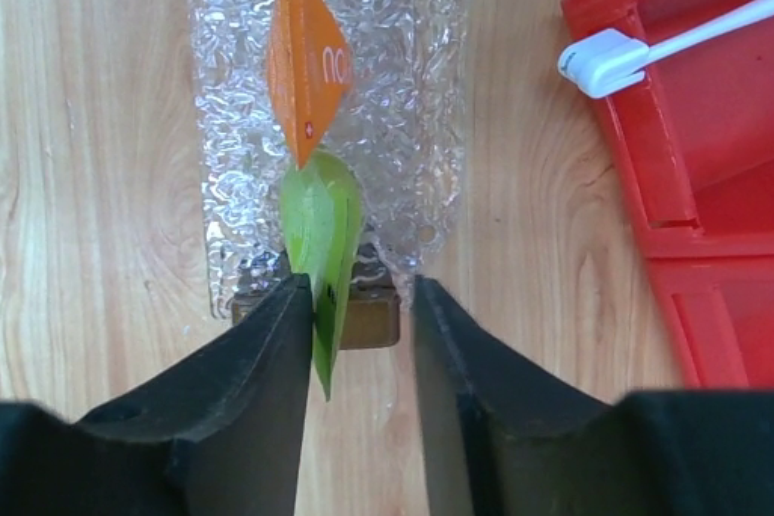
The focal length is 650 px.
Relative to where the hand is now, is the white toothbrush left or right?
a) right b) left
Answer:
a
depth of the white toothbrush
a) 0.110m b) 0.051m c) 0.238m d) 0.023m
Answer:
c
